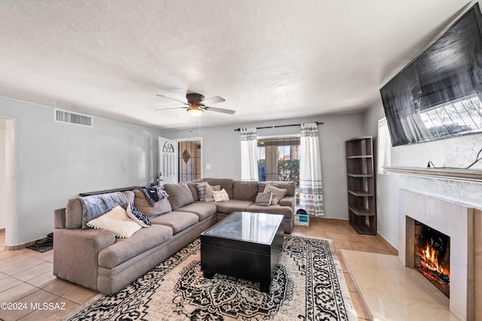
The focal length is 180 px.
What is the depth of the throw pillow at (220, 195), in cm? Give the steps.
Opposite edges: (212, 195), (228, 195)
True span: about 36.4 cm
Span in pixels = 228 - 212 = 16 px
Distance = focal length * true span / span in pixels = 180 * 36.4 / 16 = 409.5 cm
